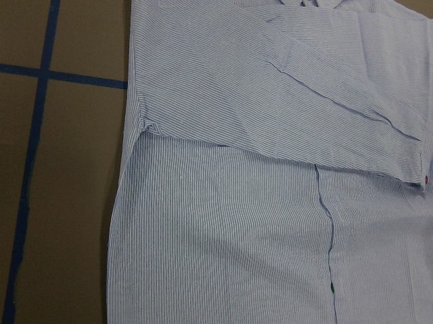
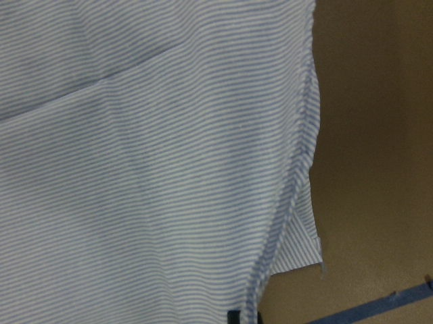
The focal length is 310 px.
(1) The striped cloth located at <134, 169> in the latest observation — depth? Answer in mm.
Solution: Approximately 189 mm.
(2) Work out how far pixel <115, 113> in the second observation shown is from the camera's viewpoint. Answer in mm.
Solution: 185 mm or so.
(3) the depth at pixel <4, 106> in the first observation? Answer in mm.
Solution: 318 mm or so.
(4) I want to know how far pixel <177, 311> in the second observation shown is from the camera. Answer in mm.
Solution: Estimated at 181 mm.
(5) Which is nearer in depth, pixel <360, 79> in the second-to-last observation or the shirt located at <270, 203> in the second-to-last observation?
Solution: the shirt located at <270, 203> in the second-to-last observation
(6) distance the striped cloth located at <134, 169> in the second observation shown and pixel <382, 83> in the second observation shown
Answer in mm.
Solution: Around 157 mm, point to point.
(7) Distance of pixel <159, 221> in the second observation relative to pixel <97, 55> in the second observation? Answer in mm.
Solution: Around 103 mm.
